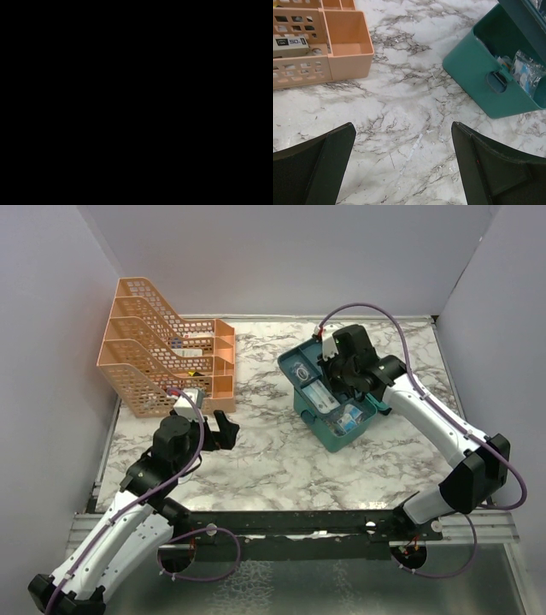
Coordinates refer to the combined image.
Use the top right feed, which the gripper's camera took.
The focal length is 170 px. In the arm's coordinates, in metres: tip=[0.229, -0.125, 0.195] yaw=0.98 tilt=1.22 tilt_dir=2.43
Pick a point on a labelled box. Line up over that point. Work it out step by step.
Labelled box: at (290, 42)
Spot straight below the gripper: (374, 144)
Error right in the image ~ -0.153 m
Error up in the image ~ 0.153 m
Image right, in the arm's axes = (cos(yaw), sin(yaw)) = (cos(0.98), sin(0.98)) = (0.557, 0.830)
Image up, in the arm's axes = (-sin(yaw), cos(yaw)) = (-0.830, 0.557)
Move = error right * image right + error up * image up = -0.153 * (0.557, 0.830) + 0.153 * (-0.830, 0.557) = (-0.212, -0.042) m
Target = tip + move = (0.229, -0.125) + (-0.212, -0.042) = (0.017, -0.167) m
Distance to move = sqrt((-0.212)**2 + (-0.042)**2) = 0.216 m
Already lined up (within 0.02 m)? 0.216 >= 0.02, so no
